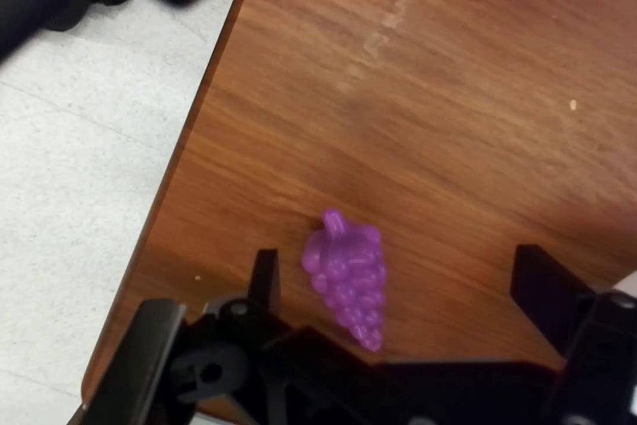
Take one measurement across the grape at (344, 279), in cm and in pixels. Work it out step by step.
Real size ≈ 3.7 cm
Opposite edges: (311, 278), (386, 281)
Size in pixels = √((386 - 311)² + (281 - 278)²) = 75 px
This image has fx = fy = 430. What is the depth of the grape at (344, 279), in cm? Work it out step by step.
Distance = focal length · real size / size in pixels = 430 · 3.7 / 75 = 21.2 cm
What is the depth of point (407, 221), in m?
0.245
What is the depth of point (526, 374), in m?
0.092
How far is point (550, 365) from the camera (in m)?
0.264
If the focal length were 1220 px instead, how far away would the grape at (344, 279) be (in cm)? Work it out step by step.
Distance = focal length · real size / size in pixels = 1220 · 3.7 / 75 = 60.2 cm
